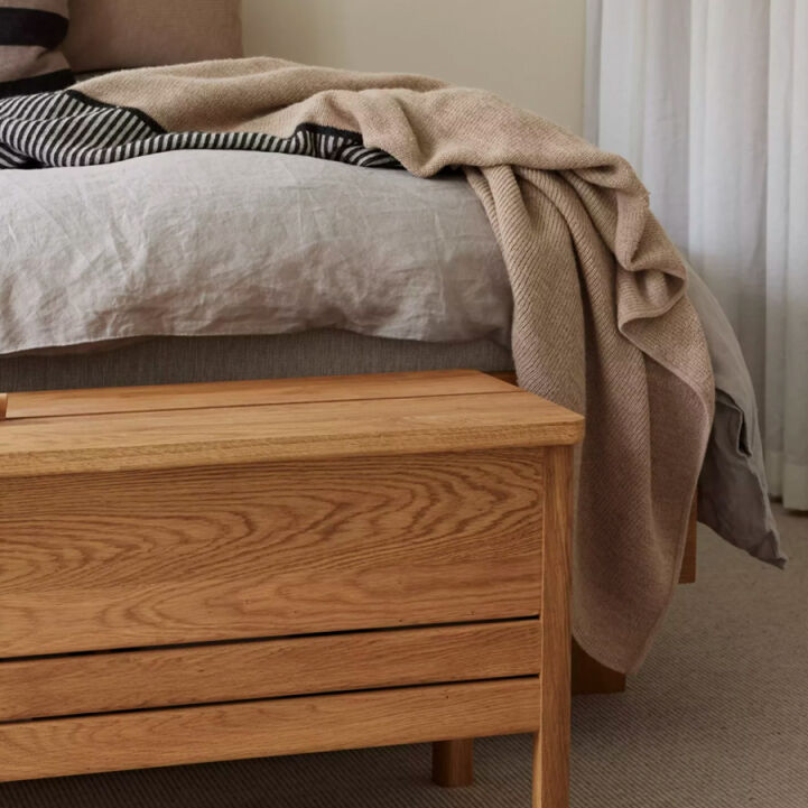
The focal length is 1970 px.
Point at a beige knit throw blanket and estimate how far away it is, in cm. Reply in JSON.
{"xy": [558, 288], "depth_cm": 222.2}
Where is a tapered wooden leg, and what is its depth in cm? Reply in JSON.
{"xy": [553, 676], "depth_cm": 199.5}
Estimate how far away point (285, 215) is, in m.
2.156
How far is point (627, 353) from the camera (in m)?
2.258
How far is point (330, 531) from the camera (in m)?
1.927
